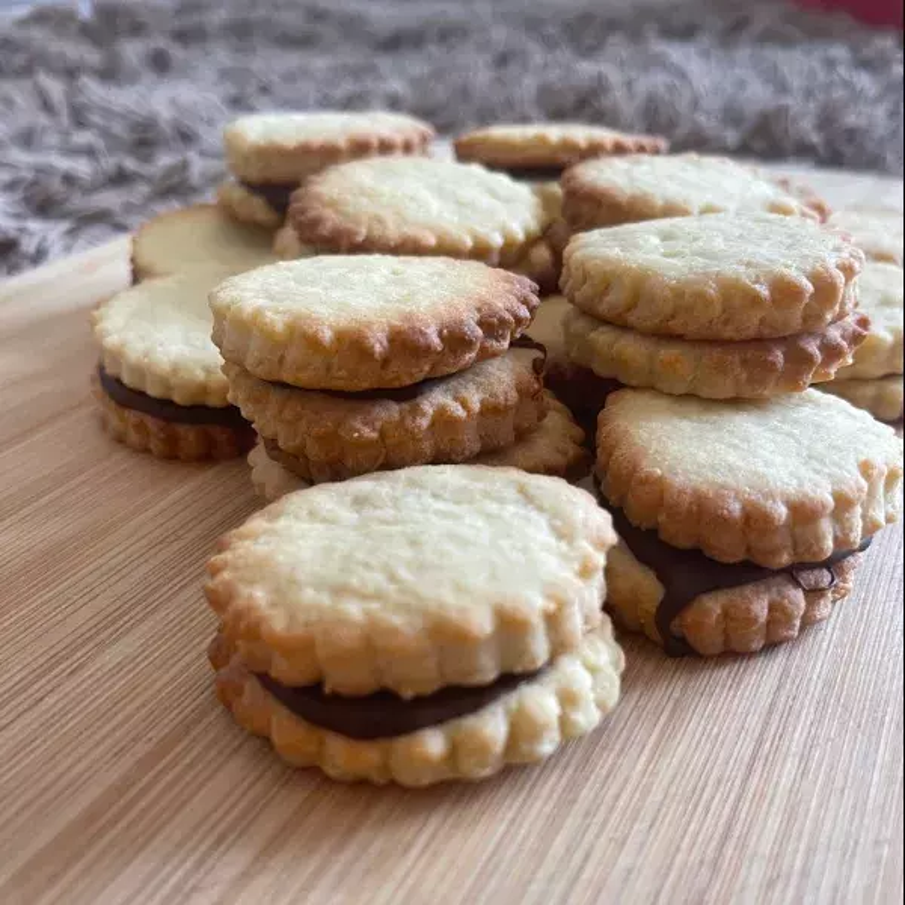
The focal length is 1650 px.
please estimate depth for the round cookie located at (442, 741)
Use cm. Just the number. 20.4
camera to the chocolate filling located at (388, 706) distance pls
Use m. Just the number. 0.203
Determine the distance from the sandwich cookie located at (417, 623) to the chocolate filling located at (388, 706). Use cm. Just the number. 1.2
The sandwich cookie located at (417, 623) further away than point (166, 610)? no
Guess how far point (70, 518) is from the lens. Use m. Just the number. 0.264
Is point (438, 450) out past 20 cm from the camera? yes
